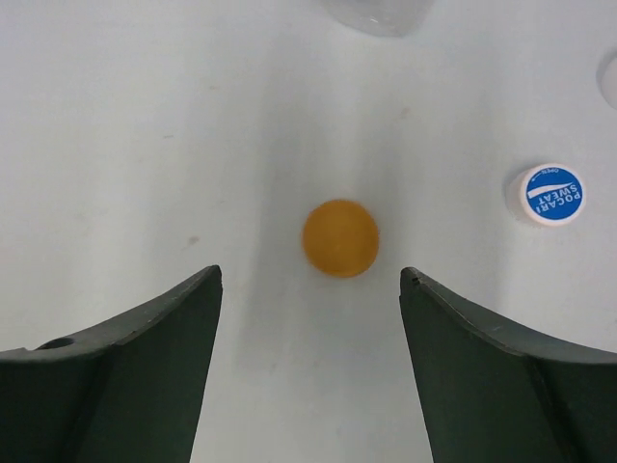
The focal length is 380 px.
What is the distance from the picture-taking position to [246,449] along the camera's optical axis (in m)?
0.194

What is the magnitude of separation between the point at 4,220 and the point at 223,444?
18.4 centimetres

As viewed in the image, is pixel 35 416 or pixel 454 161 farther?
pixel 454 161

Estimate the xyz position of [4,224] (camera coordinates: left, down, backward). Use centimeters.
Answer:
(18.5, -0.6, -22.4)

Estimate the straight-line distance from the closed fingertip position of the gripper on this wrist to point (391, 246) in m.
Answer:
0.060

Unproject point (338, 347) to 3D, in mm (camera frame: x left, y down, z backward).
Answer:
(-13, 58, -192)

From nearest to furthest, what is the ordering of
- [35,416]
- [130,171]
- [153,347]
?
[35,416]
[153,347]
[130,171]

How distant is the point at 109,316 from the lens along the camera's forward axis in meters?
0.210

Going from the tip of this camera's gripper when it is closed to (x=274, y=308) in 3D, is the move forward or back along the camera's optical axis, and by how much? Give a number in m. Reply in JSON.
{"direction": "forward", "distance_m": 0.048}

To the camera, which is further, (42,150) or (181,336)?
(42,150)

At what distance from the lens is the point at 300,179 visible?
20.1cm

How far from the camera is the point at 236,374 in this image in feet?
0.649

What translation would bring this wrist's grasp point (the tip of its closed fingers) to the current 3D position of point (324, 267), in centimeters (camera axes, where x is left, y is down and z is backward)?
(-0.7, 0.0, -3.7)

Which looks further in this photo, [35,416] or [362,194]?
[362,194]

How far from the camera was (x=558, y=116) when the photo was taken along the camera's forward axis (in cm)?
18.5

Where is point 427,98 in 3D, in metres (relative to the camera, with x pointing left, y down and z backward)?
(-0.060, -0.070, -0.195)

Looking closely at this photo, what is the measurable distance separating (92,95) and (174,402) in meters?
0.201

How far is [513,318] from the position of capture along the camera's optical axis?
0.181 meters

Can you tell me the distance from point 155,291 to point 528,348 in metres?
0.187

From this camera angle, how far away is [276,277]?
0.652 ft

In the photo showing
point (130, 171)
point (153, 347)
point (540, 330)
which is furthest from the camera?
point (130, 171)

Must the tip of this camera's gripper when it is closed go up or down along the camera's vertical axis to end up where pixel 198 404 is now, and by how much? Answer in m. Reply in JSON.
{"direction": "down", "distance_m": 0.038}

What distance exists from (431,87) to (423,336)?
0.445 feet

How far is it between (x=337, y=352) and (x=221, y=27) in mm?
192

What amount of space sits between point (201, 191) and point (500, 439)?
0.179 metres

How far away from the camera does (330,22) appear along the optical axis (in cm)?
20.6

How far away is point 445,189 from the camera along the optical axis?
0.190 meters
